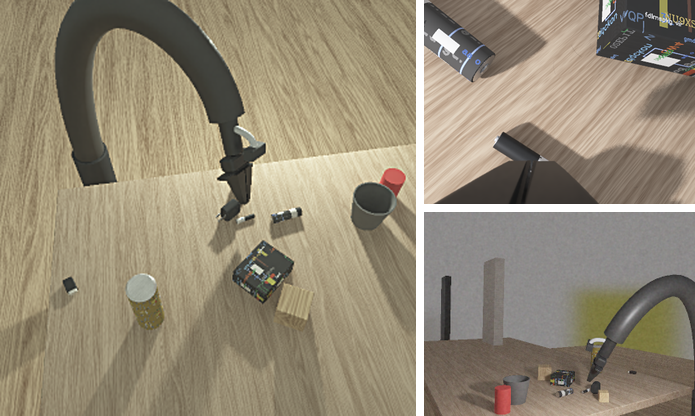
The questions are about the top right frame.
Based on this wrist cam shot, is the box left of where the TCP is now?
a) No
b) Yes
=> a)
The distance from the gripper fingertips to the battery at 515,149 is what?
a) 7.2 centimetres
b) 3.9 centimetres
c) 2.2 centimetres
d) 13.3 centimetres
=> b)
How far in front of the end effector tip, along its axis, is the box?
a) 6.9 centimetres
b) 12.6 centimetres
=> a)
